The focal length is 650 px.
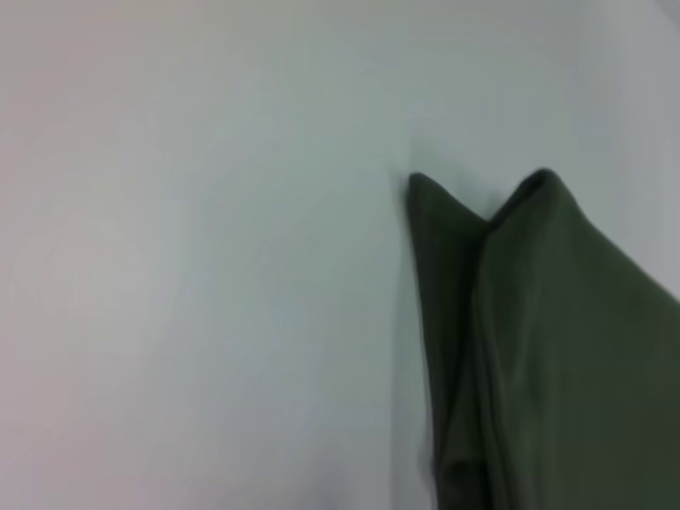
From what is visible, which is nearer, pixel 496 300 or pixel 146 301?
pixel 146 301

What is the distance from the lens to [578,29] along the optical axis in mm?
636

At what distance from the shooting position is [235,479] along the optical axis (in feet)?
0.607

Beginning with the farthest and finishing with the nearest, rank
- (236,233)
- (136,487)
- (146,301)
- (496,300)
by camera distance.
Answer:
(496,300)
(236,233)
(146,301)
(136,487)

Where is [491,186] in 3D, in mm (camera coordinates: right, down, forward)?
(90, -42, 371)

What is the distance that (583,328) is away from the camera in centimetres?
31.6

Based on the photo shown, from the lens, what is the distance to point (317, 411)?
8.47 inches

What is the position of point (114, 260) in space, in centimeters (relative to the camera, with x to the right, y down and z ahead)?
(-6.5, 0.0, 19.2)

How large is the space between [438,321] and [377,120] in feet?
0.368

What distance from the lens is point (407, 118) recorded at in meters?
0.344

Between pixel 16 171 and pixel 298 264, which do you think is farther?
pixel 298 264

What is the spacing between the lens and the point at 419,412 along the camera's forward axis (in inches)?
9.71

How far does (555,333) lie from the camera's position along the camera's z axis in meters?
0.298

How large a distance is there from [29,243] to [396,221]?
0.162 meters

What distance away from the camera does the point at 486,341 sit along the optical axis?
0.253 metres

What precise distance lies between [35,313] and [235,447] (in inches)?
2.62

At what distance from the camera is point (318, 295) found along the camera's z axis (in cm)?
24.0

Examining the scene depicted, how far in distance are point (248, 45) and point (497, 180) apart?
16.9cm

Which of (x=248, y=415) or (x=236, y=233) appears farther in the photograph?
(x=236, y=233)

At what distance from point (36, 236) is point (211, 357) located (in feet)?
0.198

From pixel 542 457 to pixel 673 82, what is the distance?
70.9 cm

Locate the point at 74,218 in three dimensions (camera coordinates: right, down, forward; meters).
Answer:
(-0.075, -0.012, 0.190)

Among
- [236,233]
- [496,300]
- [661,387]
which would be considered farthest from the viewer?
[661,387]
